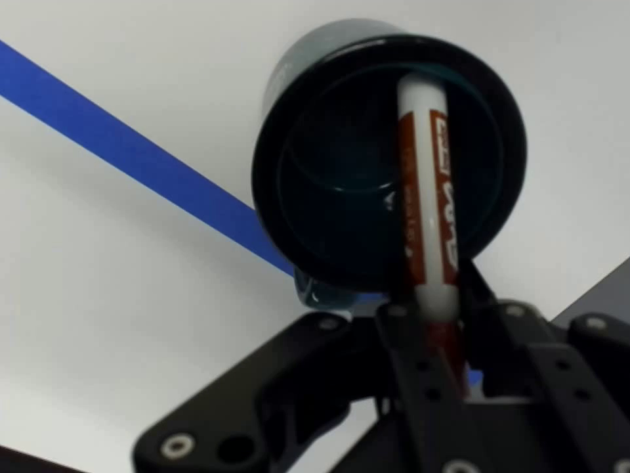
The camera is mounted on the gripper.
[request] How do the surface at column 35, row 272 and the surface at column 367, row 125 compare, which is closer to the camera? Reply in plain English.
[reply] It looks like the surface at column 367, row 125 is nearer.
[request] How much distance separates the camera from the surface at column 99, row 242? A rough figure will do. Reply in plain English.
[reply] Approximately 28 cm.
[request] Taking the surface at column 189, row 412 as the reference, how far behind it is the surface at column 509, row 66 in depth? A rough figure will do. Reply in plain English.
[reply] by 16 cm
